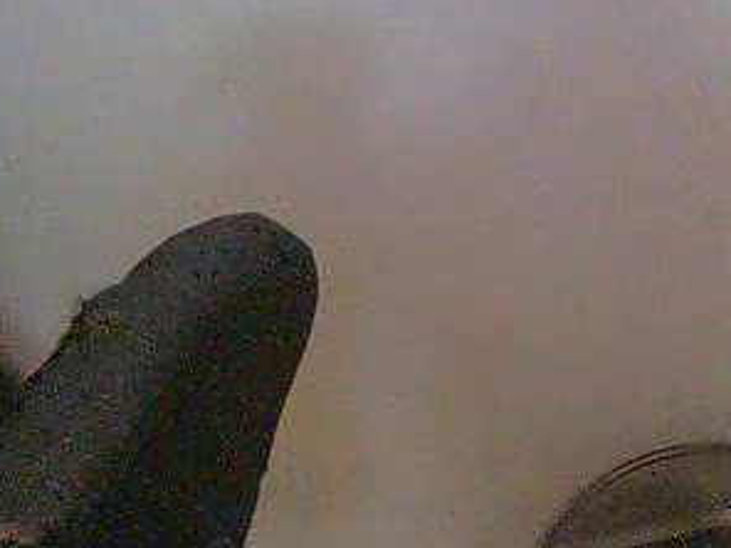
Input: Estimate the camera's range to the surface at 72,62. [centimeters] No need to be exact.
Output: Roughly 46 cm.
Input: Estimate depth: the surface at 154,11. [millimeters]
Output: Roughly 437 mm.
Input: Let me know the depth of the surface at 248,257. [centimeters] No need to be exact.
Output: Somewhere near 9 cm.
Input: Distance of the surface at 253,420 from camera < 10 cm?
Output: Yes.
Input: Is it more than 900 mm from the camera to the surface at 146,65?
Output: No.
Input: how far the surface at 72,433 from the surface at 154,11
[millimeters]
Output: 394 mm or so.
